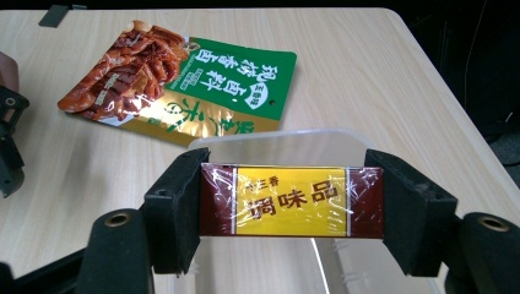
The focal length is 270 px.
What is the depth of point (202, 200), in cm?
8.4
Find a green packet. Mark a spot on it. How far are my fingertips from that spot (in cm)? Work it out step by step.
Where the fingertips would meet: pixel (280, 162), depth ≈ 11.2 cm
Green packet: pixel (175, 88), depth ≈ 29.7 cm
Forward = object depth - fingertip depth = 29.7 - 11.2 = 18.5 cm
Right of the fingertips ≈ -10.2 cm
Down from the fingertips ≈ -7.2 cm
Total distance = √(forward² + right² + down²) = √(18.5² + (-10.2)² + (-7.2)²) = 22.3 cm
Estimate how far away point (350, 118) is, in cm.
31.6
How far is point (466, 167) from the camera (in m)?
0.30
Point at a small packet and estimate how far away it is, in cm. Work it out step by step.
Position in the image: (266, 200)
Opposite edges: (200, 199), (381, 202)
Span in the image = √((381 - 200)² + (202 - 199)²) = 181 px
Real span ≈ 5.7 cm
Distance = focal length × real span / span in the image = 270 × 5.7 / 181 = 8.5 cm
